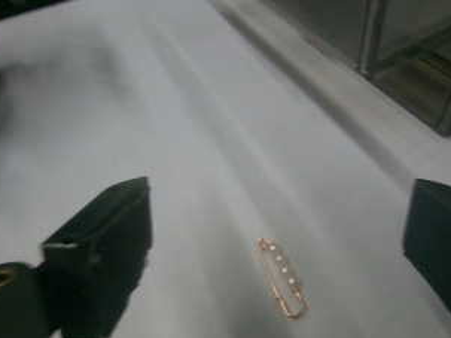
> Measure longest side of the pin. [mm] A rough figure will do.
37 mm
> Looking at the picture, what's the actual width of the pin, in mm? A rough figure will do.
11 mm
